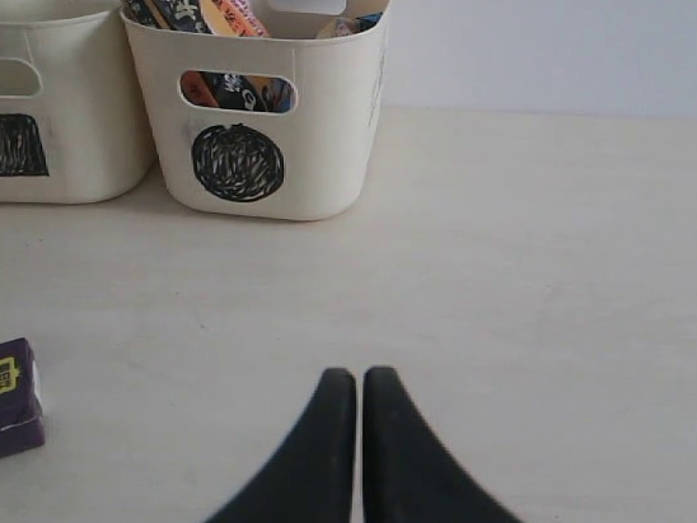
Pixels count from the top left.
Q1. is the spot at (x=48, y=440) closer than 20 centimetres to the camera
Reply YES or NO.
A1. NO

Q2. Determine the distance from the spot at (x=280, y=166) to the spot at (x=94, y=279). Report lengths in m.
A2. 0.146 metres

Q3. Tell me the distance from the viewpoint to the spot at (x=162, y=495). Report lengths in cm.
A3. 30.1 centimetres

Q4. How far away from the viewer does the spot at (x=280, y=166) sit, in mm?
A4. 447 millimetres

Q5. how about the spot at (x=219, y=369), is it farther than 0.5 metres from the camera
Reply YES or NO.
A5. NO

